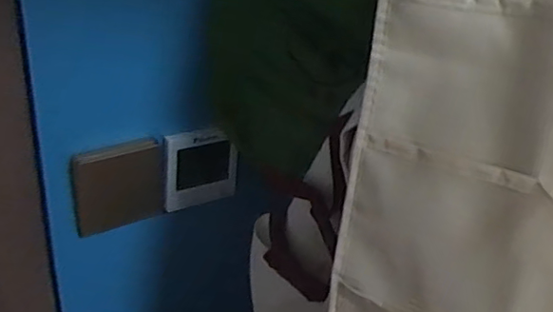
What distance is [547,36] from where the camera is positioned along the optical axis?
32.3 centimetres

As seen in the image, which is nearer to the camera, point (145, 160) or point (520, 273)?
point (520, 273)

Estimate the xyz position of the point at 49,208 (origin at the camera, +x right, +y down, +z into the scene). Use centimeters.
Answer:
(-22.3, 5.2, 56.0)

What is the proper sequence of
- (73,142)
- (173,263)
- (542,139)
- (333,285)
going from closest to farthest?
(542,139)
(333,285)
(73,142)
(173,263)

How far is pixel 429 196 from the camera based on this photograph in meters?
0.368

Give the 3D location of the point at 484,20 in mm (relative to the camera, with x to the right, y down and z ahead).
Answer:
(125, -82, 344)

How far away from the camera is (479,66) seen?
0.345m

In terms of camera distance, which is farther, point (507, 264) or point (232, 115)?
point (232, 115)

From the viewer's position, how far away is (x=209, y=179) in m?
0.631

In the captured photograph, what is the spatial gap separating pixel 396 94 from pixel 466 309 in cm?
14.7

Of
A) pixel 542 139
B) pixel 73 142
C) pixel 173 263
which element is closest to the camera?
pixel 542 139

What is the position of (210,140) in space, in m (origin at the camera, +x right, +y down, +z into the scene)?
(-0.071, -0.017, 0.612)

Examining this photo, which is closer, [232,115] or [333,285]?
[333,285]

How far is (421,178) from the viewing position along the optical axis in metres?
0.371

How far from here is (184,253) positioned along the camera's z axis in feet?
2.191

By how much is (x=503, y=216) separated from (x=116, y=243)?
0.412m

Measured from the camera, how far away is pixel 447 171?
1.181 feet

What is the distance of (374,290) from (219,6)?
28.2cm

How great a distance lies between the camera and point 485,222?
34.9 cm

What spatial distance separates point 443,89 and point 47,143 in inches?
13.57

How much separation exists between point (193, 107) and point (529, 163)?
13.89 inches

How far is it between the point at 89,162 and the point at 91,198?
0.043m

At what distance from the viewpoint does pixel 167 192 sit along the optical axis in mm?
602
